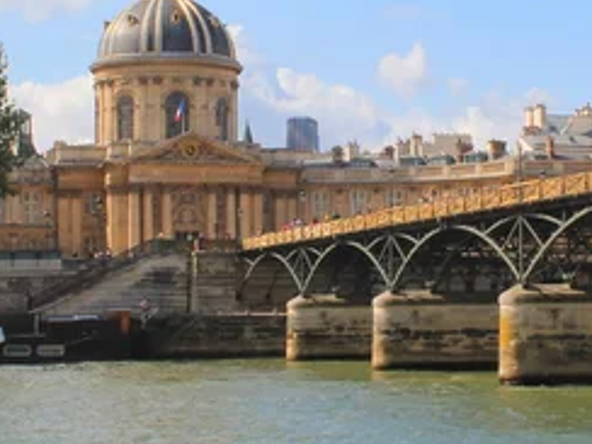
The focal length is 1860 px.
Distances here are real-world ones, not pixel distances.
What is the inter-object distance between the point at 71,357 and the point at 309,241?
10.7 m

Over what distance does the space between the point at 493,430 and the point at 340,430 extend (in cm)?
341

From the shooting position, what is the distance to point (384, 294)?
210ft

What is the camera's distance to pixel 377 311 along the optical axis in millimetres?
63111

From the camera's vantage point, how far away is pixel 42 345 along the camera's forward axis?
72.6m

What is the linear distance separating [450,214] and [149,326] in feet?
73.5

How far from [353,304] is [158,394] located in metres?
20.8

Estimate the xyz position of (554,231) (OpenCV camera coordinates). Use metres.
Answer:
(7.42, 0.28, 53.34)

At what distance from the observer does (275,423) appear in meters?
42.6

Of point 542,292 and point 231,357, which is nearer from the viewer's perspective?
point 542,292

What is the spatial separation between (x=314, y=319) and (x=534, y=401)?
2663 cm

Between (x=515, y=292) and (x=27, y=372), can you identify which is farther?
(x=27, y=372)

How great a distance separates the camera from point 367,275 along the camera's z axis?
252ft

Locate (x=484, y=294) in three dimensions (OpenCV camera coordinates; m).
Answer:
(6.48, 2.51, 64.08)

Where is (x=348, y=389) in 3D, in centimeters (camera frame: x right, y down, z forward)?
(150, 480, 5337)

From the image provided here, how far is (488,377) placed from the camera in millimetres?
57367

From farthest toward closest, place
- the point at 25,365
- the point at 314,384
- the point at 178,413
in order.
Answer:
1. the point at 25,365
2. the point at 314,384
3. the point at 178,413

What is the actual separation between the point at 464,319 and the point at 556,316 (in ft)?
39.2

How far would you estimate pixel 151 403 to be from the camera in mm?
48673

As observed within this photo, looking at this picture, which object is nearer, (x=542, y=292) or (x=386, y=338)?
(x=542, y=292)

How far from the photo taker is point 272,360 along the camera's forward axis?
7424 cm

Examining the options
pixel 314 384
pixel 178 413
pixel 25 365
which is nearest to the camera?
pixel 178 413

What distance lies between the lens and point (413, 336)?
62.6 metres
